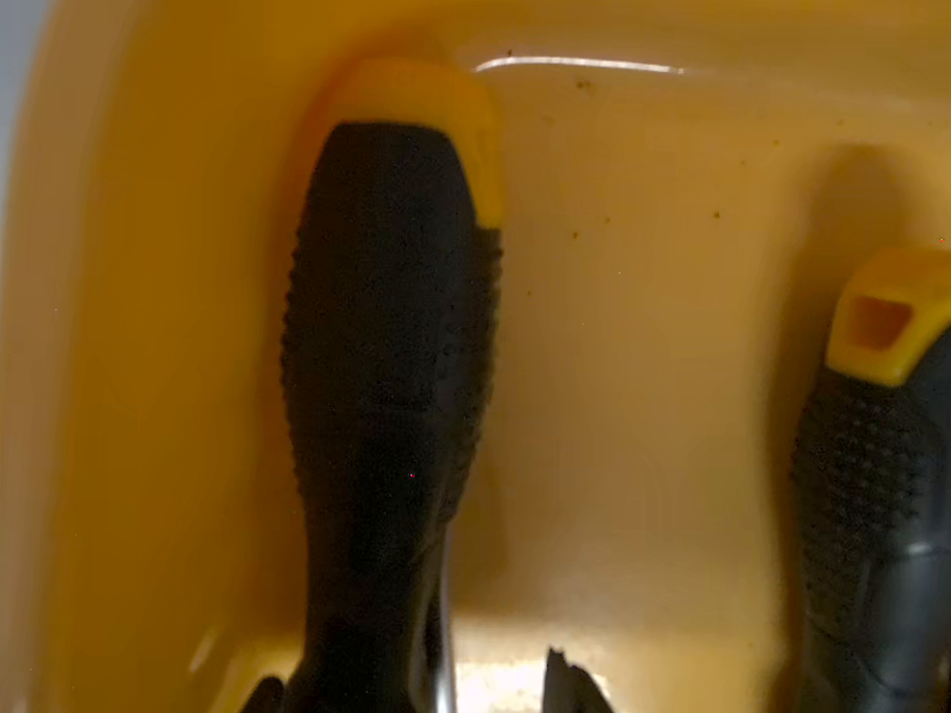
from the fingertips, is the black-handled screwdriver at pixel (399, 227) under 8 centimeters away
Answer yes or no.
yes
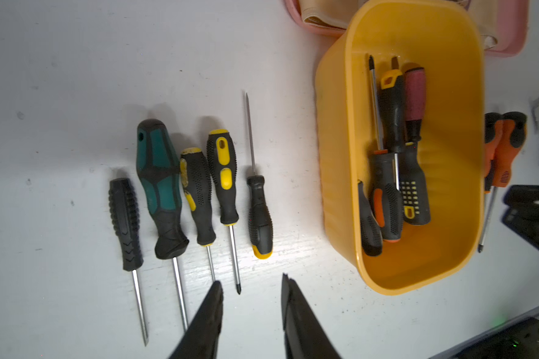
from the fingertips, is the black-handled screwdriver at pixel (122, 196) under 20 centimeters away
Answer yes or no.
yes
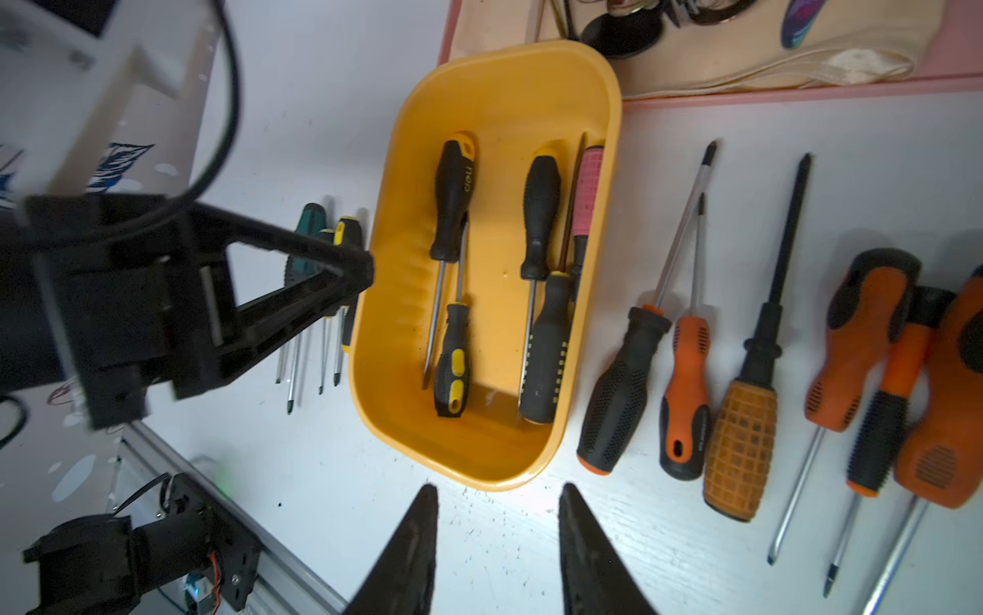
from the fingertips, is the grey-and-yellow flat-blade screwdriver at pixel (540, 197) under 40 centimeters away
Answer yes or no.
yes
